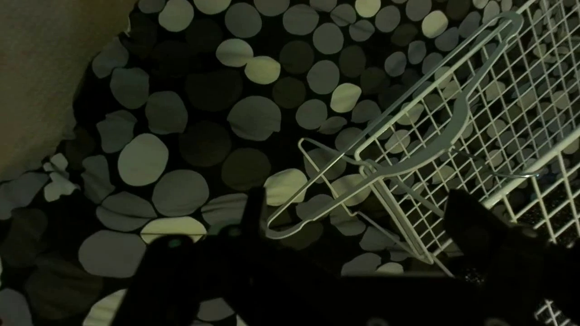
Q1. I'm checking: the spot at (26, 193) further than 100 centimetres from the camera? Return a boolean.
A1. False

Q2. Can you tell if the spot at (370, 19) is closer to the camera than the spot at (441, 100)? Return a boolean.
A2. True

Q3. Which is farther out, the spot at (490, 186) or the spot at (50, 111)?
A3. The spot at (50, 111)

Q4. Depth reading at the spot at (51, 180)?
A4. 60.3 centimetres

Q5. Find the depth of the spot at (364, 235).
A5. 64.8 centimetres

